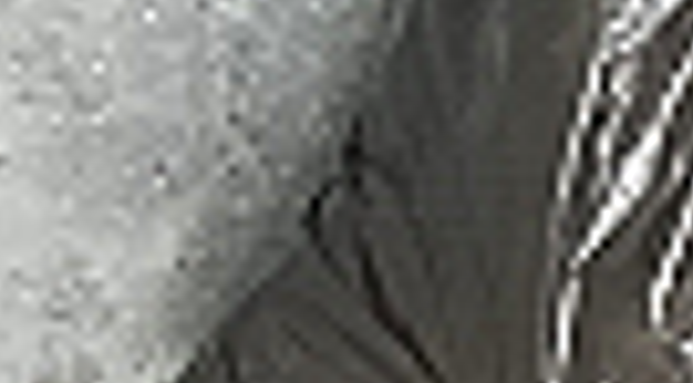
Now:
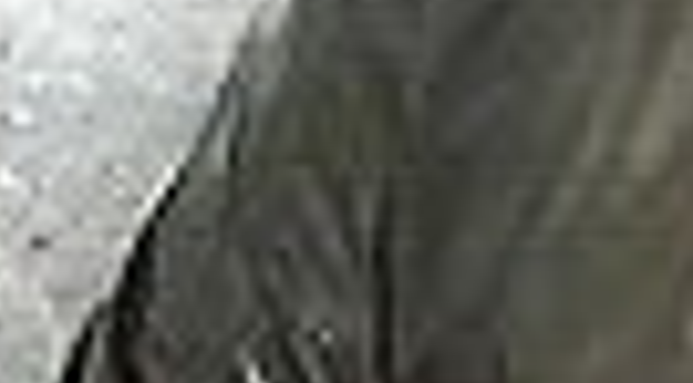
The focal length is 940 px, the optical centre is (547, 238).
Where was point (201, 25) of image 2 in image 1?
[336, 47]
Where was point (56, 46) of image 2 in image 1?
[269, 56]
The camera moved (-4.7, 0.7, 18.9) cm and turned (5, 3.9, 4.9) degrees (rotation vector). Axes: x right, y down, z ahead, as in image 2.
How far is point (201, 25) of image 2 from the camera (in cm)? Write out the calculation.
Same point in image 1: (336, 47)
Lens distortion: small
Without the rotation = (336, 47) rotated by (-5, -3.9, -4.9) degrees = (259, 150)
Shift in y = 150 - 25 = 125 px
Pixels from centre = 150 - 238 = -88 px
Depth = (focal length · move down - pixels from centre · move ahead) / shift = (940 · 0.7 - (-88) · 18.9) / 125 = (658 - (-1663.2)) / 125 = 2321.2 / 125 = 18.6 cm
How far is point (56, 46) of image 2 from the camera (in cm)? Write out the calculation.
Same point in image 1: (269, 56)
Lens distortion: small
Without the rotation = (269, 56) rotated by (-5, -3.9, -4.9) degrees = (190, 164)
Shift in x = 190 - 56 = 134 px
Pixels from centre = 190 - 547 = -357 px
Depth = (focal length · move right - pixels from centre · move ahead) / shift = (940 · (-4.7) - (-357) · 18.9) / 134 = (-4418 - (-6747.3)) / 134 = 2329.3 / 134 = 17.4 cm
